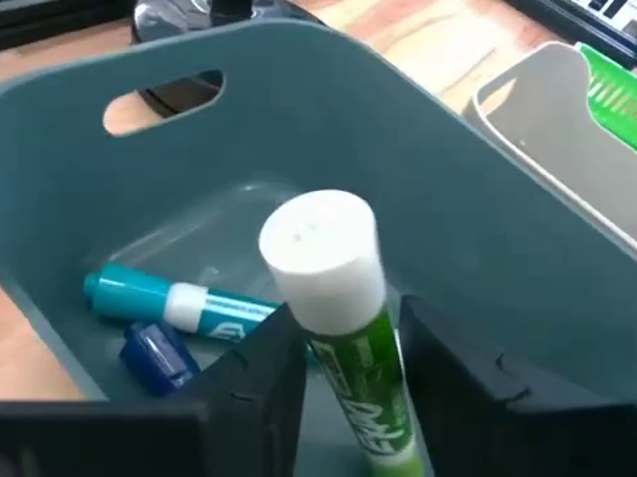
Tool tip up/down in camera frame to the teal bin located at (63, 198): up
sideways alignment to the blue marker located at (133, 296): 3 inches to the left
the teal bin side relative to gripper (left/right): left
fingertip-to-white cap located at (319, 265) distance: 2 inches
